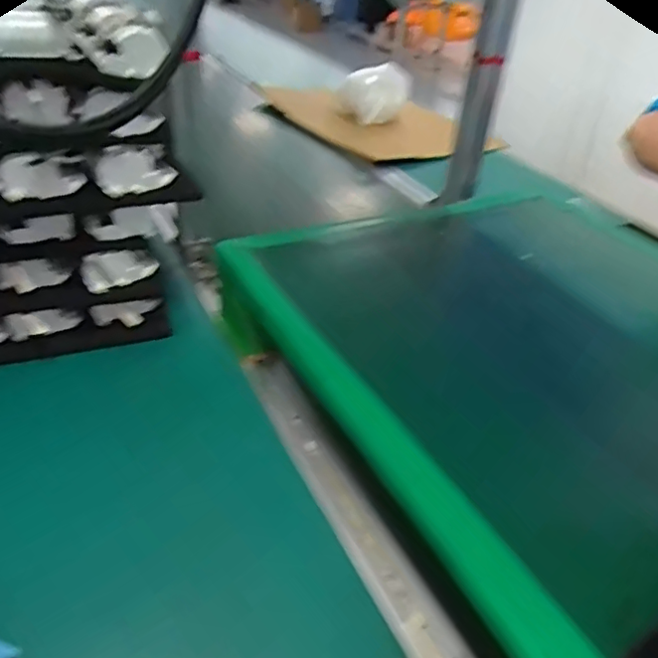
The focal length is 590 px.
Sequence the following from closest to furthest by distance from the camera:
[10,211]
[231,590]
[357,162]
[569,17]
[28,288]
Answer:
[10,211] → [28,288] → [231,590] → [357,162] → [569,17]

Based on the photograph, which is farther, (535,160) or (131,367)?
(535,160)

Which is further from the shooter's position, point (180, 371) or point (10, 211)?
point (180, 371)

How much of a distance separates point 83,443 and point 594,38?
1.593m

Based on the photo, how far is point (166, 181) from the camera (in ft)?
2.018

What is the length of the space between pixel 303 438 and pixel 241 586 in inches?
12.03

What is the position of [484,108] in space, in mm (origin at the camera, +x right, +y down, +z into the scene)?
(231, -326, 879)

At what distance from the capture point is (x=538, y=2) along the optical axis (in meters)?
1.494

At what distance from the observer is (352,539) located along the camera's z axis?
49.1 centimetres

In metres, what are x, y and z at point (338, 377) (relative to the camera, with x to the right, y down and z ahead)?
(0.009, 0.047, 0.577)

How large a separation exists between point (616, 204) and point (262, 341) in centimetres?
144.5

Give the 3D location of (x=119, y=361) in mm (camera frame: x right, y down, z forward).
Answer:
(-241, 37, 682)

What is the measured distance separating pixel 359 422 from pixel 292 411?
0.107 meters

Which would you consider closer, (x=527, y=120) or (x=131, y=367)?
(x=131, y=367)

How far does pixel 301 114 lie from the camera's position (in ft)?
4.696

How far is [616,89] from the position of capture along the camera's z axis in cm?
163.4

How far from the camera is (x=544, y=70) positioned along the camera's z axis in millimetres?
1591

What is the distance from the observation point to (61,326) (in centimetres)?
66.1

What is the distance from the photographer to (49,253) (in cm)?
63.6

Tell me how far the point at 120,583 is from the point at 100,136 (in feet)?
1.773

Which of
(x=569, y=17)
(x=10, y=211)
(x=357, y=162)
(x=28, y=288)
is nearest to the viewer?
(x=10, y=211)

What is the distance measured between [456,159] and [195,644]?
0.781 meters

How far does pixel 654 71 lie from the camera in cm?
161.1
